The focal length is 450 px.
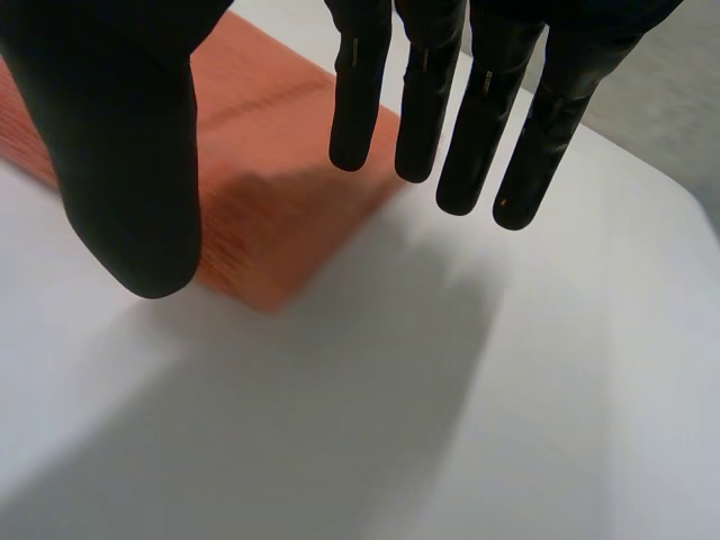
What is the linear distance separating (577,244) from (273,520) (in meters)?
0.241

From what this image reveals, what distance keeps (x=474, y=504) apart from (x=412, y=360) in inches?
1.89

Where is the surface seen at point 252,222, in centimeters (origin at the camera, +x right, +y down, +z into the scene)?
(-3.9, -1.7, 16.7)

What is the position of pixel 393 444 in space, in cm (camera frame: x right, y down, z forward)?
(1.1, 5.3, 13.2)

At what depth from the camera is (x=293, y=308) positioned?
151 millimetres

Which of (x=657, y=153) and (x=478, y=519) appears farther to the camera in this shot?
(x=657, y=153)

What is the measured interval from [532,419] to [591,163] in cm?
35.6

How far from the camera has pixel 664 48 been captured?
19.88 inches

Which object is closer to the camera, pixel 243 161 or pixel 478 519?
pixel 478 519

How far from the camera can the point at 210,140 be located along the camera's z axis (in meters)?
0.194

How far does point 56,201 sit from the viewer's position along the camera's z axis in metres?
0.141

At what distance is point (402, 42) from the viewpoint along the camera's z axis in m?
0.467

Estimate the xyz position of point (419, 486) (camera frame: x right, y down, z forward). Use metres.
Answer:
(0.018, 0.063, 0.127)

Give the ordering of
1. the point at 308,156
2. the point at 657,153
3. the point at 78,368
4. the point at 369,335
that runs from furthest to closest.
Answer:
the point at 657,153 → the point at 308,156 → the point at 369,335 → the point at 78,368

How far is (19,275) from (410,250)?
5.50 inches

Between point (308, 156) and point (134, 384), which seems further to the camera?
point (308, 156)

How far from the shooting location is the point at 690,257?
0.353 meters

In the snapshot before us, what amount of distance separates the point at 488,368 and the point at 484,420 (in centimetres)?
2.3

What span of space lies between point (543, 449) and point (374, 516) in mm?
71

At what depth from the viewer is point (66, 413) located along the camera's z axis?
10.5cm

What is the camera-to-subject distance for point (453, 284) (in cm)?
19.3

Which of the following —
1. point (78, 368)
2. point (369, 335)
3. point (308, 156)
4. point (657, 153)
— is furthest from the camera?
point (657, 153)

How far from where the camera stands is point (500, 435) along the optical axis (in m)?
0.149
